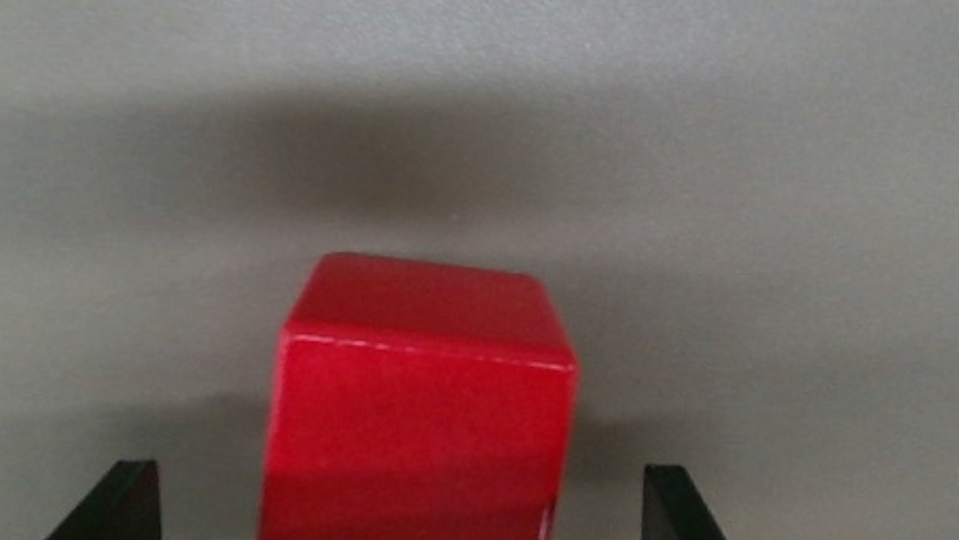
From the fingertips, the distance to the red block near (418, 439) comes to 1.3 inches.
